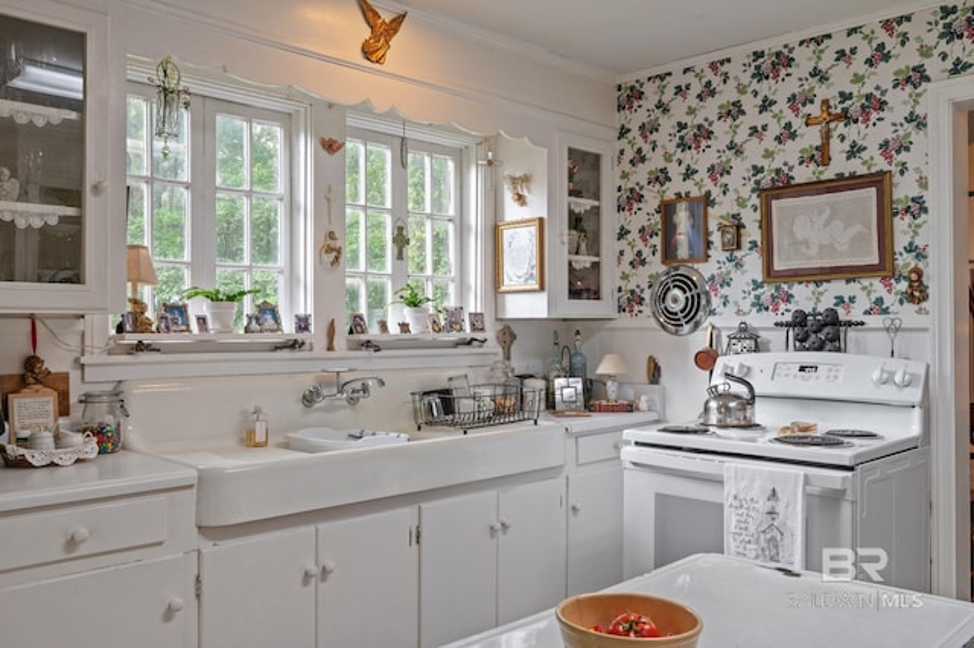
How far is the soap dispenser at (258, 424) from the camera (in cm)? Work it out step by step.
Edge pixels: (257, 405), (257, 447)
Actual span ≈ 14.9 cm
Span in pixels = 447 − 405 = 42 px
Focal length ≈ 830 px
Depth = focal length × actual span ÷ span in pixels = 830 × 14.9 ÷ 42 = 294.5 cm
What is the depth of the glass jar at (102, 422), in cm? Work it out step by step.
Edge pixels: (102, 390), (102, 454)
Actual span ≈ 20.0 cm
Span in pixels = 454 − 390 = 64 px
Depth = focal length × actual span ÷ span in pixels = 830 × 20.0 ÷ 64 = 259.4 cm
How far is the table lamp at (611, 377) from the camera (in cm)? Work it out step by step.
Edge pixels: (619, 355), (606, 398)
Actual span ≈ 22.2 cm
Span in pixels = √((619 − 606)² + (398 − 355)²) = 45 px
Depth = focal length × actual span ÷ span in pixels = 830 × 22.2 ÷ 45 = 409.5 cm
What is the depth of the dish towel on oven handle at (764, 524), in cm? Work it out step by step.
Edge pixels: (765, 465), (765, 563)
Actual span ≈ 32.8 cm
Span in pixels = 563 − 465 = 98 px
Depth = focal length × actual span ÷ span in pixels = 830 × 32.8 ÷ 98 = 277.8 cm
